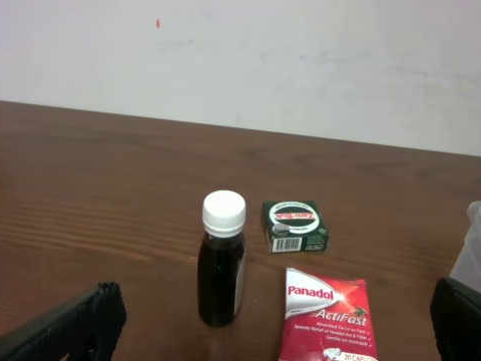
Estimate depth: the bottle seen at (221, 255). Use millimetres. Just the number.
=> 229
Q: distance between the bottle seen at (221, 255) and the packet seen at (329, 335)? Use millimetres. Just the number.
=> 97
For a two-finger grasp, how wide is the bottle seen at (221, 255)? Use millimetres. Just the number.
=> 33
